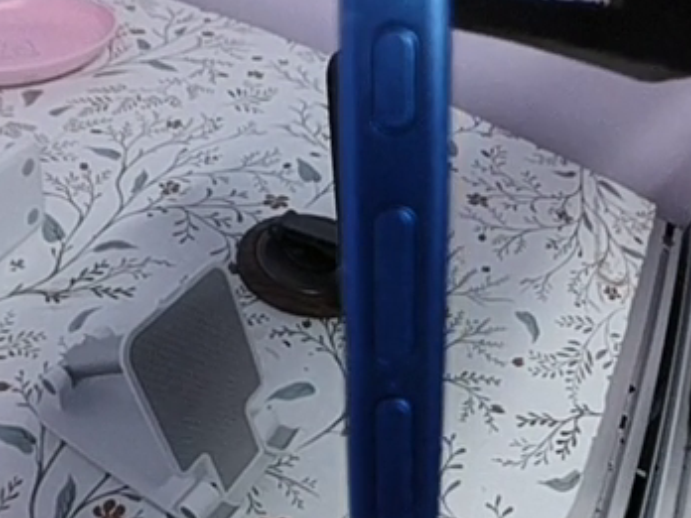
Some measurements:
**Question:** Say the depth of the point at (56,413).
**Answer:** ~30 cm

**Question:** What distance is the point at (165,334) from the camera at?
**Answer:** ~24 cm

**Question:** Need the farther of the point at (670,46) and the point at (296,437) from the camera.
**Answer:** The point at (296,437)

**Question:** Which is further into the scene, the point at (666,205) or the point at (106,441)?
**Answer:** The point at (666,205)

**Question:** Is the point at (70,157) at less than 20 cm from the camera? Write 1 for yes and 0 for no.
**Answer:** 0

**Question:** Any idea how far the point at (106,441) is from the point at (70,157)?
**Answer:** ~26 cm

